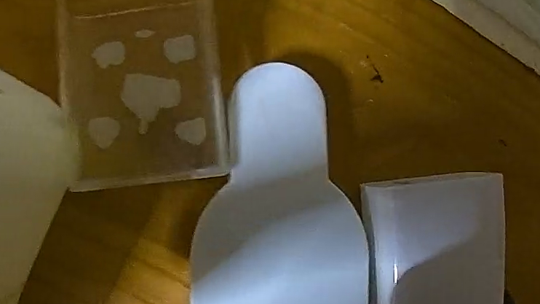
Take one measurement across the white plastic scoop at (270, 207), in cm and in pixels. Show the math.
Actual span ≈ 4.2 cm
Edge pixels: (207, 207), (353, 207)
Apparent span = 353 - 207 = 146 px
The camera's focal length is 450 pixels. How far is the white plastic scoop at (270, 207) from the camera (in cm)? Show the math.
Distance = focal length × actual span / apparent span = 450 × 4.2 / 146 = 12.9 cm
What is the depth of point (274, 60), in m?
0.142
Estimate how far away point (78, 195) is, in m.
0.145
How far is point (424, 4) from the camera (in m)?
0.141
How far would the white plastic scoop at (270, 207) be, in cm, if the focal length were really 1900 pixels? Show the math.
Distance = focal length × actual span / apparent span = 1900 × 4.2 / 146 = 54.7 cm
